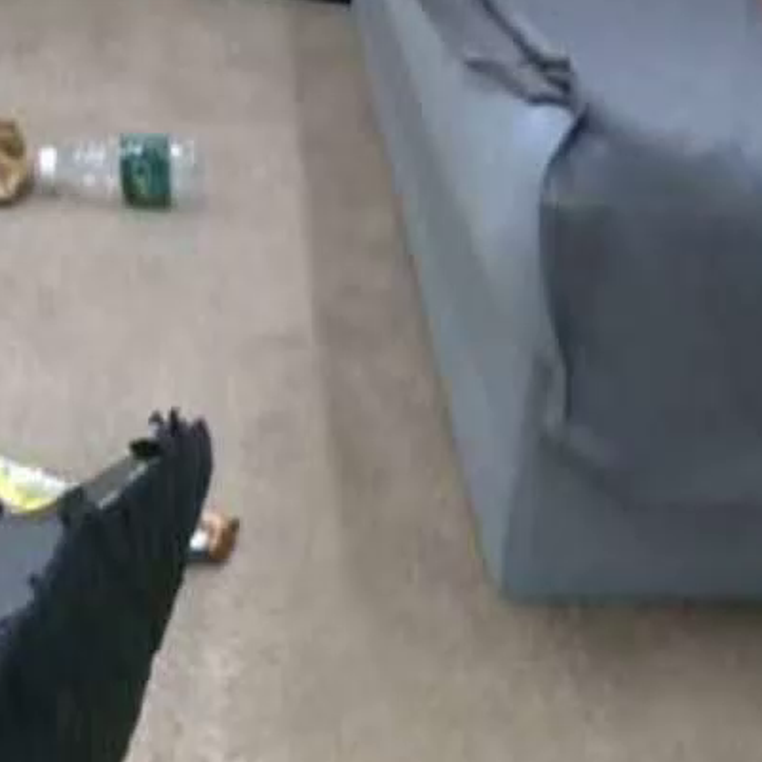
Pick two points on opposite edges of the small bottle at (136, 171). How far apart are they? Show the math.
True size ~ 18.1 cm
Edges: (35, 171), (196, 171)
Size in pixels = 196 - 35 = 161 px
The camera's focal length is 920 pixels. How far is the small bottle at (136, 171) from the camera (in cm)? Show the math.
Depth = focal length * true size / size in pixels = 920 * 18.1 / 161 = 103.4 cm
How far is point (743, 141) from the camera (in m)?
0.577
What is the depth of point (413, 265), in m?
1.082
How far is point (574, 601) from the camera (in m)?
0.748
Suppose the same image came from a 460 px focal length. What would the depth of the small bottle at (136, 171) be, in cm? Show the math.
Depth = focal length * true size / size in pixels = 460 * 18.1 / 161 = 51.7 cm
